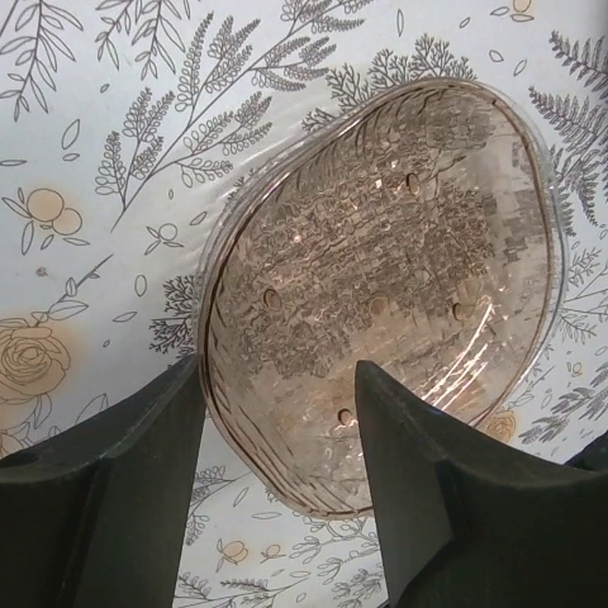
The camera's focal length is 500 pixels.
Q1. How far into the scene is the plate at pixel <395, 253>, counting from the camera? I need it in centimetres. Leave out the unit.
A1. 19.1

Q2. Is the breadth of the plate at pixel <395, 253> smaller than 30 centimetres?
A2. Yep.

